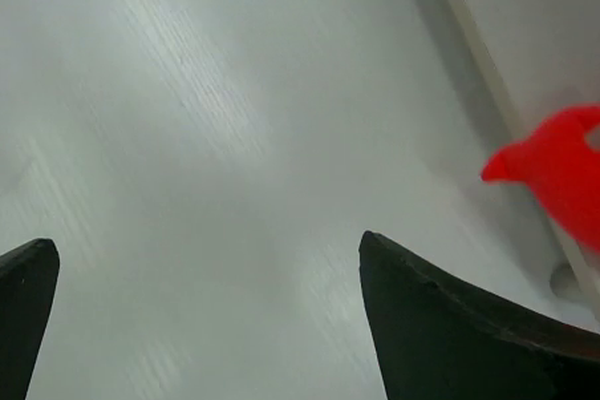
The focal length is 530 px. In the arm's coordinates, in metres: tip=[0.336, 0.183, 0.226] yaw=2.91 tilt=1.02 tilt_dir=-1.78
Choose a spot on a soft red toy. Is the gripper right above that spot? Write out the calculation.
Soft red toy: at (592, 189)
Where the gripper would land: (234, 252)
Offset right in the picture ≈ 0.172 m
Offset up in the picture ≈ 0.025 m
Picture right, in the arm's axes = (cos(yaw), sin(yaw)) = (cos(2.91), sin(2.91)) = (-0.973, 0.230)
Picture up, in the arm's axes = (-sin(yaw), cos(yaw)) = (-0.230, -0.973)
Move = offset right * picture right + offset up * picture up = 0.172 * (-0.973, 0.230) + 0.025 * (-0.230, -0.973) = (-0.173, 0.015) m
New position = tip + move = (0.336, 0.183) + (-0.173, 0.015) = (0.163, 0.198) m
Length of the move = sqrt((-0.173)^2 + 0.015^2) = 0.174 m
Lined up (within 0.02 m)? 0.174 >= 0.02, so no
